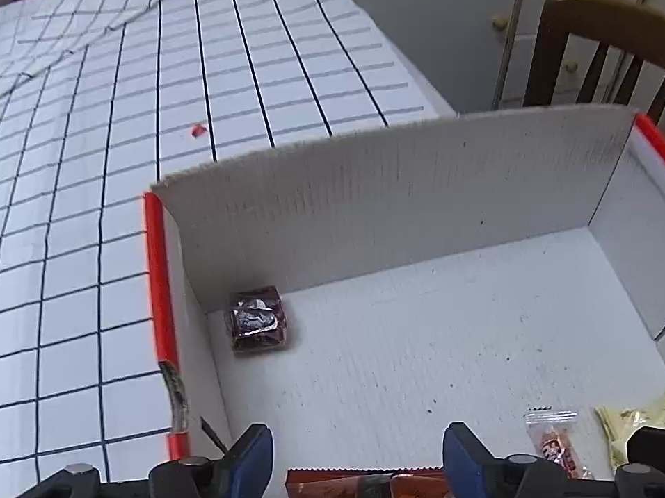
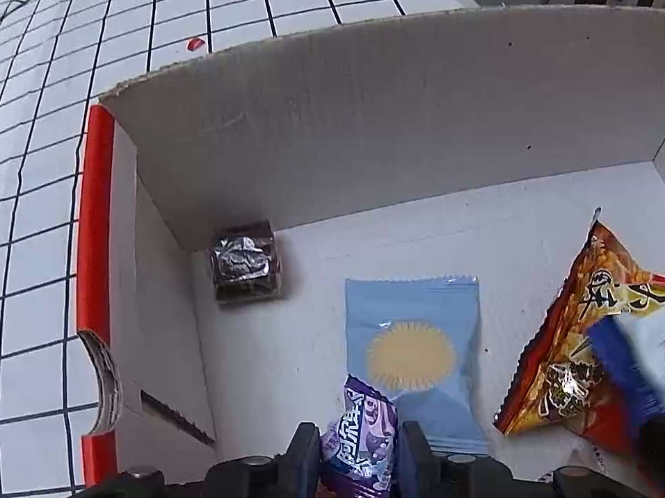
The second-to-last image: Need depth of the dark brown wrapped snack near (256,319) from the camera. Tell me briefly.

Close to 280 mm.

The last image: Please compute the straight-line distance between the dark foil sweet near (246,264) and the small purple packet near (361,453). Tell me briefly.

About 110 mm apart.

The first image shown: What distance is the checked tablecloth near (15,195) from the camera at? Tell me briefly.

About 371 mm.

